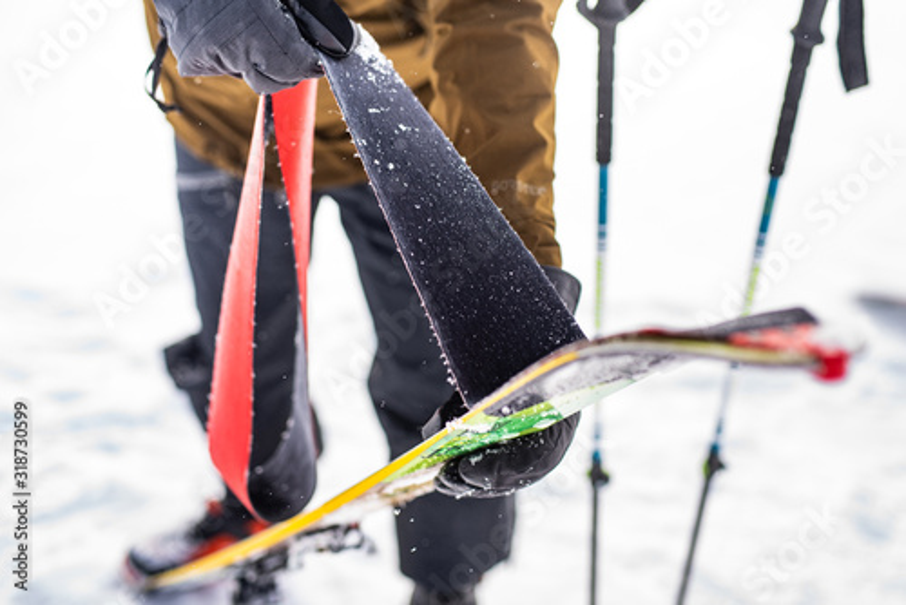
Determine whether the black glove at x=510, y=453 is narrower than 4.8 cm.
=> No.
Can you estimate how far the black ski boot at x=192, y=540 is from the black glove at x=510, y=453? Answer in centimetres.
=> About 87.0 cm apart.
